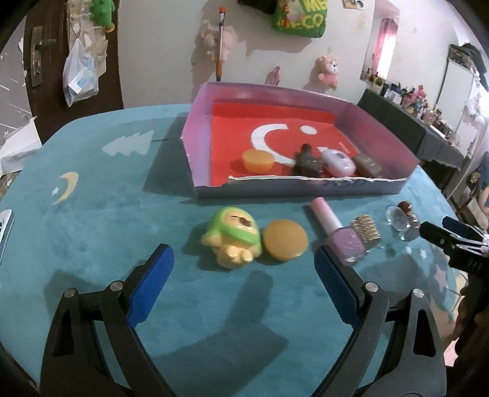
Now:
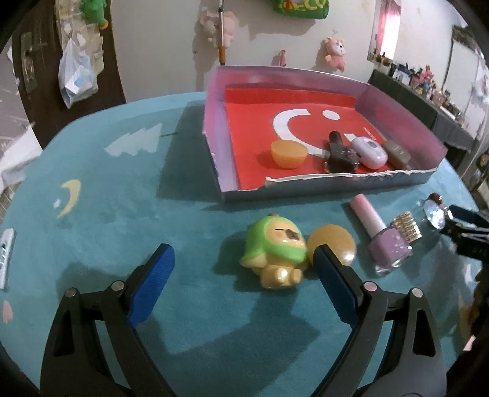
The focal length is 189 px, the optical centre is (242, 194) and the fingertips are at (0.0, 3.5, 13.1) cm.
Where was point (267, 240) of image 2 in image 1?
[223, 223]
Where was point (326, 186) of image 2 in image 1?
[286, 189]
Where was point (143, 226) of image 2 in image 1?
[129, 213]
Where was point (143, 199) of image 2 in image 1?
[131, 192]
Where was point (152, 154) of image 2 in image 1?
[143, 156]
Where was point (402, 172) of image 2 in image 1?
[364, 179]
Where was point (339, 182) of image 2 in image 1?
[297, 185]
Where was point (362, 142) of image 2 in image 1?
[329, 153]
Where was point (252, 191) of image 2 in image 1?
[218, 188]
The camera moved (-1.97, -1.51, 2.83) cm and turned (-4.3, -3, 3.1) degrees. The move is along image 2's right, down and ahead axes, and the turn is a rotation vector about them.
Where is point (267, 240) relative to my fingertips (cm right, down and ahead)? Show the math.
Same point in image 1: (223, 223)
Lens distortion: small
With the camera's turn undone = (223, 223) rotated by (4.3, 3, -3.1) degrees = (234, 209)
Disparity in x = 234 − 267 = -33 px
Pixels from centre = 234 − 242 = -8 px
Depth = (focal length × move right − pixels from centre × move ahead) / disparity = (189 × (-1.97) − (-8) × 2.83) / (-33) = (-372.33 − (-22.64)) / (-33) = -349.69 / (-33) = 10.6 cm
Right of the camera = (x − centre x) × depth / focal length = (267 − 242) × 10.6 / 189 = 1.4 cm
Down from the camera = (y − centre y) × depth / focal length = (240 − 194) × 10.6 / 189 = 2.6 cm
Offset = (right, down, depth) − fingertips = (1.4, 2.6, 10.6) − (0.0, 3.5, 13.1) = (1.4, -0.9, -2.5) cm
Between the fingers? maybe
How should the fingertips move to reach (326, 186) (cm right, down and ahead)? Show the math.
Same point in image 1: (286, 189)
Lens distortion: too large to triangulate
Estimated depth ≈ 14.7 cm
Right of the camera ≈ 7.0 cm
Down from the camera ≈ -0.7 cm
Offset = (right, down, depth) − fingertips = (7.0, -0.7, 14.7) − (0.0, 3.5, 13.1) = (7.0, -4.2, 1.6) cm
Between the fingers? no
